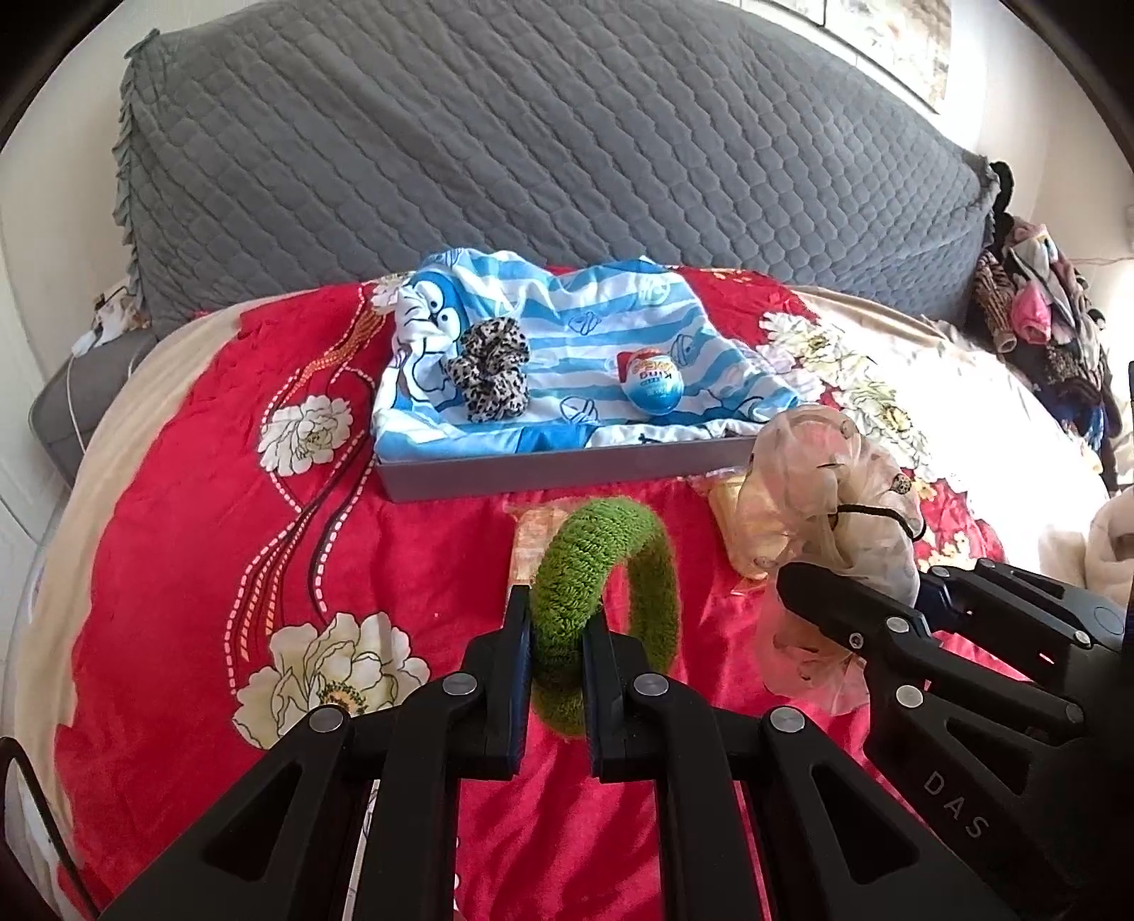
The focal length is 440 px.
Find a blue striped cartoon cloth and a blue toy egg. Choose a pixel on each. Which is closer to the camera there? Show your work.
Blue striped cartoon cloth: at (592, 314), depth ≈ 42.3 cm
Blue toy egg: at (655, 388), depth ≈ 33.4 cm
Depths: 33.4 < 42.3
Answer: blue toy egg
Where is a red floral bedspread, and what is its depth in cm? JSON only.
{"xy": [261, 586], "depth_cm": 23.4}
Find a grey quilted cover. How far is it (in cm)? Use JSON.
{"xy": [718, 126], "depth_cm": 51.5}
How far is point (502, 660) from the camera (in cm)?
8.8
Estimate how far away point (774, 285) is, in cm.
56.7
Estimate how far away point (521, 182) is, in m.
0.541
